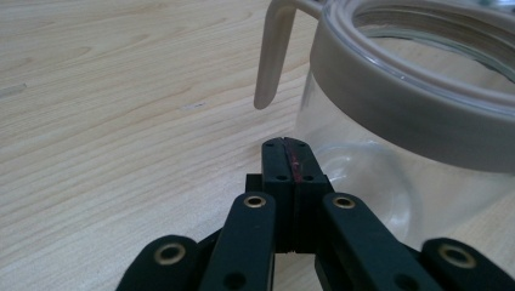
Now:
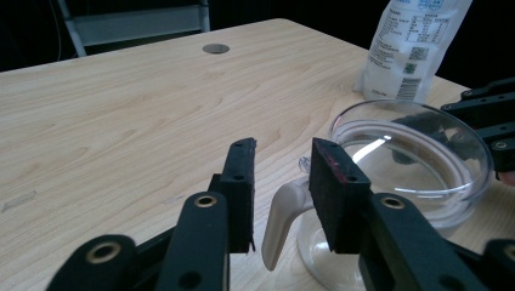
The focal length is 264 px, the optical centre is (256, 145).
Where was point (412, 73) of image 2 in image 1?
out of view
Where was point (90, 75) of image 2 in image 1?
out of view
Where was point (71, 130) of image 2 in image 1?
[72, 29]
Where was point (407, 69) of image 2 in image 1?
out of view
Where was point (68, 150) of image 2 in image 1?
[68, 48]
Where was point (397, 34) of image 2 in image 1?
out of view
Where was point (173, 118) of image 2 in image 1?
[193, 27]
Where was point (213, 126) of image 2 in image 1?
[240, 38]
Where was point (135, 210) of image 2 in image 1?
[144, 113]
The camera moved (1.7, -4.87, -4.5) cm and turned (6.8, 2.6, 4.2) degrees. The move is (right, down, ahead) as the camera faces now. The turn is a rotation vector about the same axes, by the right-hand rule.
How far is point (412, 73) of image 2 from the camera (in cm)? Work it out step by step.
Same point in image 1: out of view, so can't triangulate
Depth ≈ 31.9 cm
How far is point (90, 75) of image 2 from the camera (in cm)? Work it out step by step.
Same point in image 1: out of view, so can't triangulate
Depth ≈ 37.8 cm
